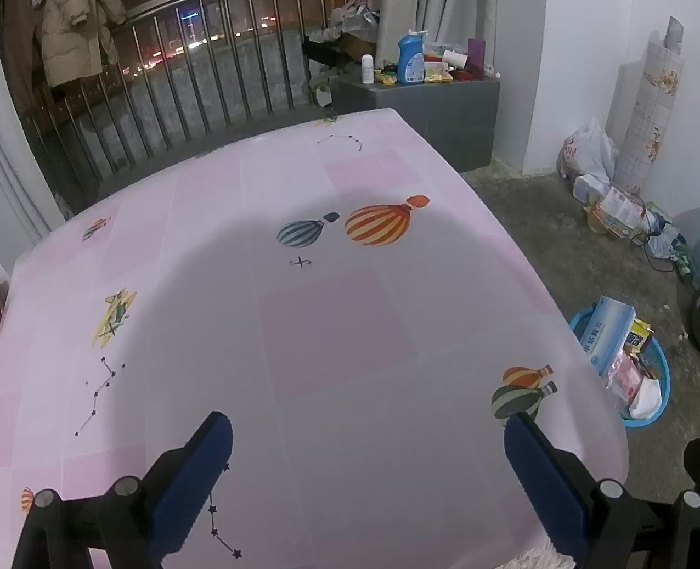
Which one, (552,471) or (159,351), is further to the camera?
(159,351)

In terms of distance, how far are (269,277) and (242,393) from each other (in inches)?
3.92

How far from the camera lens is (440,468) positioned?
156mm

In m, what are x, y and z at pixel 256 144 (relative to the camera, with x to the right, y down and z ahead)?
(-0.139, -0.211, 0.459)

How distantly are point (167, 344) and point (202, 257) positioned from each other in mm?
95

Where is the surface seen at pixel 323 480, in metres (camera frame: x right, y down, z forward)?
(-0.015, 0.105, 0.159)

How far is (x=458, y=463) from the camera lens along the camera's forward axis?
156 mm

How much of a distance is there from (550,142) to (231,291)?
1.449 m

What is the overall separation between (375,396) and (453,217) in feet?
0.626

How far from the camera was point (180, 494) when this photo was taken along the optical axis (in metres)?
0.064

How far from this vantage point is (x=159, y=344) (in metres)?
0.234

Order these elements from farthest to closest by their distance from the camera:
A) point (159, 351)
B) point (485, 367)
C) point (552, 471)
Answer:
point (159, 351) → point (485, 367) → point (552, 471)

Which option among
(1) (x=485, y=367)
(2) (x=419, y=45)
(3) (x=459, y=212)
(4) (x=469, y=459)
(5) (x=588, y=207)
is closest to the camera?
(4) (x=469, y=459)

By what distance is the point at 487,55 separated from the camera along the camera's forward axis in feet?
3.586

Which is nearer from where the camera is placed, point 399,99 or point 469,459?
point 469,459

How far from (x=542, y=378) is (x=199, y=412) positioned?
0.734 ft

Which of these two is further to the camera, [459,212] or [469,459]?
[459,212]

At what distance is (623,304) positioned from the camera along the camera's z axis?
430 mm

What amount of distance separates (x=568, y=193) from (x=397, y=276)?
4.343 feet

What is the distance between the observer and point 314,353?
0.706ft

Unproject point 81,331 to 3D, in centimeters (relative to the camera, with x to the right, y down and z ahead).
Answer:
(-27.3, 3.7, 25.9)

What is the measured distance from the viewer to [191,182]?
1.349ft

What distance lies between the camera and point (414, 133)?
447mm
